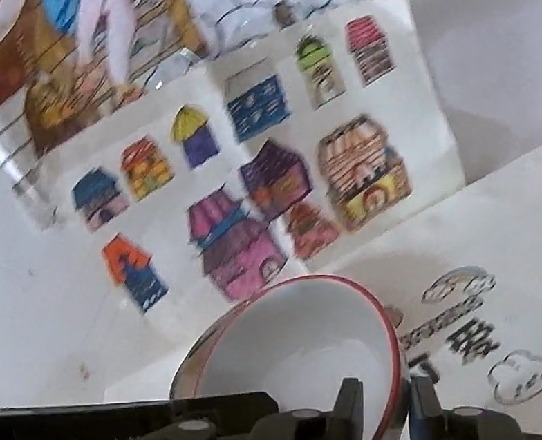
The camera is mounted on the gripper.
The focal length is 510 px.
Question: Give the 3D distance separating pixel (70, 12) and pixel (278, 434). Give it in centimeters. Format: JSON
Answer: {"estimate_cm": 44.4}

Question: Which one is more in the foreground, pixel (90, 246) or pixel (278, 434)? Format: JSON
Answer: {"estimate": "pixel (278, 434)"}

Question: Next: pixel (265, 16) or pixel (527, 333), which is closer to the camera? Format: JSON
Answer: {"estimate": "pixel (527, 333)"}

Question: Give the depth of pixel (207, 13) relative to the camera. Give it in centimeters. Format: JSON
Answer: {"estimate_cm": 44.0}

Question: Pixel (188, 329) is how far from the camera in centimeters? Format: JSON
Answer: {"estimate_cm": 53.3}

